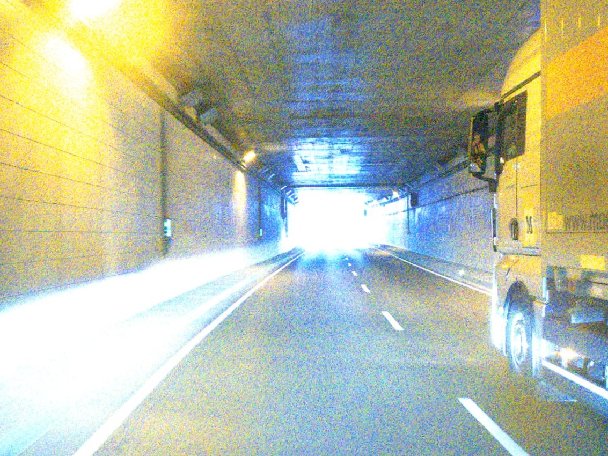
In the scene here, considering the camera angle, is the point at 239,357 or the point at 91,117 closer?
the point at 239,357

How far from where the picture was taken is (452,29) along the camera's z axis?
14.2 m

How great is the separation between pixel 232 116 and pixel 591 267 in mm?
18396

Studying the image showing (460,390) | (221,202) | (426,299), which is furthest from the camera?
(221,202)

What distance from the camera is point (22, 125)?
28.0ft

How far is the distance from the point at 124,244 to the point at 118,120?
1778 millimetres

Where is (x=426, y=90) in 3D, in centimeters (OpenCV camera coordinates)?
(290, -309, 2054)

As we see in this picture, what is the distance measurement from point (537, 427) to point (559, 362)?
2.41 ft

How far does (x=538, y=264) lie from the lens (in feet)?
26.3

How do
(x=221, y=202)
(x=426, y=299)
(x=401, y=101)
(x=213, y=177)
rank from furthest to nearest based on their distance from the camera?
(x=221, y=202)
(x=213, y=177)
(x=401, y=101)
(x=426, y=299)

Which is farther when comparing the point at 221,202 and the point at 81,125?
the point at 221,202

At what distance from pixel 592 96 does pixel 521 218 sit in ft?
7.17

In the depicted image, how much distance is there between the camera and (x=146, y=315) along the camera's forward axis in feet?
46.3

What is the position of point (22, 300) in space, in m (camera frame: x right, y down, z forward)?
(-2.73, 0.67, 8.41)

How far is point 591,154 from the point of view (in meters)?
6.54

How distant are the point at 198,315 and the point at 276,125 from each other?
11938mm

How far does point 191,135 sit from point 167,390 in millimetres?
13225

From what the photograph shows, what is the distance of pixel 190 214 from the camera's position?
20.4 meters

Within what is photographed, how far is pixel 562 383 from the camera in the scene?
7.06 m

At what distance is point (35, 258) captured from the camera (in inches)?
349

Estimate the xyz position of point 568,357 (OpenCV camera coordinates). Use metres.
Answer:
(2.26, 1.05, 7.41)

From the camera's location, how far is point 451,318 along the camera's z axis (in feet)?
50.9
